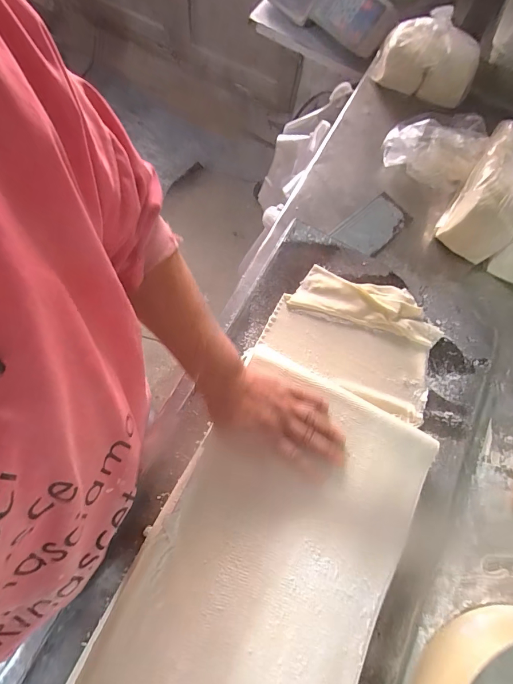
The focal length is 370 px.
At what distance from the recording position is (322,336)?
0.53 metres

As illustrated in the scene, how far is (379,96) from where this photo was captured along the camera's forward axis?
2.344 ft

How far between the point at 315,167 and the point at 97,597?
694 millimetres

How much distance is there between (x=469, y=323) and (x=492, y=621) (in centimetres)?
37.7

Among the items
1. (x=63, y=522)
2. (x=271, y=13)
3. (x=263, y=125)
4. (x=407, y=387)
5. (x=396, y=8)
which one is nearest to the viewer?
(x=63, y=522)

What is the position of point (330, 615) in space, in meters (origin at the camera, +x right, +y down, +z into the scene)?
(0.075, 0.278, 0.388)

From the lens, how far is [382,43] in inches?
28.19

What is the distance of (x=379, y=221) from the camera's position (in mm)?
619

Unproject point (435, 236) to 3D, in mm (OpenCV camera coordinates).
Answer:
(303, -179, 638)

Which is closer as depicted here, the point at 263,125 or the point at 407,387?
the point at 407,387

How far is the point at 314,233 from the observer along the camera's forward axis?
58.1 centimetres

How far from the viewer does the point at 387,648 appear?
1.419 feet

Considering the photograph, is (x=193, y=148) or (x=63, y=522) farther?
(x=193, y=148)

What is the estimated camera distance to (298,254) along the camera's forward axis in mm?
571

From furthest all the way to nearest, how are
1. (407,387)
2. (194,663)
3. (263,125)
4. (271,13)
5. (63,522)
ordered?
1. (263,125)
2. (271,13)
3. (407,387)
4. (194,663)
5. (63,522)

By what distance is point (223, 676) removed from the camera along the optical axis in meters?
0.36

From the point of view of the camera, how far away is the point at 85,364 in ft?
0.65

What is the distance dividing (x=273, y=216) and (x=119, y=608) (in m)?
0.58

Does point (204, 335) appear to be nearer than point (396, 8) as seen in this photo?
Yes

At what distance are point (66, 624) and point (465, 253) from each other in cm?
74.1

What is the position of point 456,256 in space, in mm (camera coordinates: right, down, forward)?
(333, -143, 631)

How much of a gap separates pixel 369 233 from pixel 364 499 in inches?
15.79

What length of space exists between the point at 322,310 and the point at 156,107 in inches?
59.01
